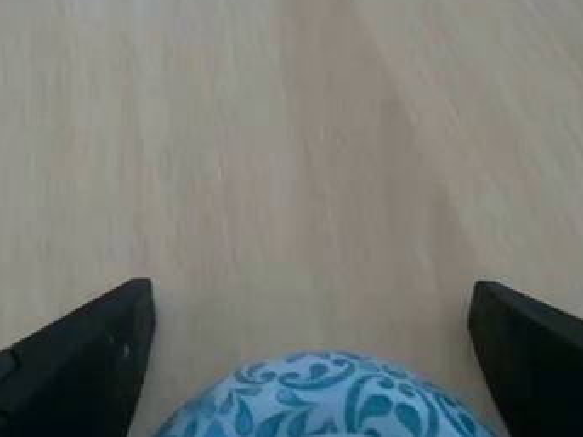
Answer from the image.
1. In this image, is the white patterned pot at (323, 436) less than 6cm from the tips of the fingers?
yes
